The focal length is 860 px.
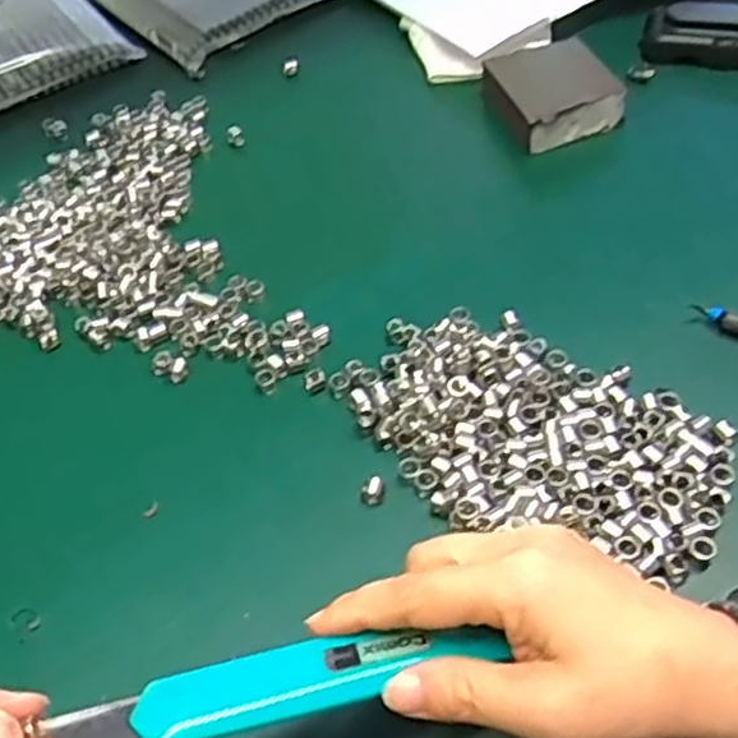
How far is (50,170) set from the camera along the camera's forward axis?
58.3cm

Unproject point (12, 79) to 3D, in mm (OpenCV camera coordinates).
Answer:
(-268, -218, 653)

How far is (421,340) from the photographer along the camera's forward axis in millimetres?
445

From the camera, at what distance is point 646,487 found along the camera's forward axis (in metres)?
0.38

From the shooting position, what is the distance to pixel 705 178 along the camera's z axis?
23.05 inches

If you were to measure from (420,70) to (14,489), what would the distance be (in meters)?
0.40

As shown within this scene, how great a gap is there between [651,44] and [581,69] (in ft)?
0.29

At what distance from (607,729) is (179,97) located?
1.731 feet

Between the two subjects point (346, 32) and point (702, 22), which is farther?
point (346, 32)

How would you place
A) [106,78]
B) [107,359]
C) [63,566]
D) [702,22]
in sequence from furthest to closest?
[106,78], [702,22], [107,359], [63,566]

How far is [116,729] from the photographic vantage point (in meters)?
0.27

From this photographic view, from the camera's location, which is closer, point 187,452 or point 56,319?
point 187,452

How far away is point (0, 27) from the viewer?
69.7cm

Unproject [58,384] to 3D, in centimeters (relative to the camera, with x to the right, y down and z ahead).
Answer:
(-16.6, 0.8, 46.4)

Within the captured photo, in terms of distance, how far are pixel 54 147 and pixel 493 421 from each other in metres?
0.39

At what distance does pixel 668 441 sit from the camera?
390mm

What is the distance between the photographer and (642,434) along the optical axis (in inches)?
15.48

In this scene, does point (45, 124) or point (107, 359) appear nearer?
point (107, 359)

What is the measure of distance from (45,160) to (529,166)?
32.8 cm

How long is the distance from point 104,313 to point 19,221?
0.374 feet

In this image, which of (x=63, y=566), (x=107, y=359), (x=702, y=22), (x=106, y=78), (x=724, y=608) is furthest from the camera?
(x=106, y=78)

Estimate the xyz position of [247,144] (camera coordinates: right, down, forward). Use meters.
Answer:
(-0.084, -0.154, 0.595)

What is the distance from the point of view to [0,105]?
25.48 inches
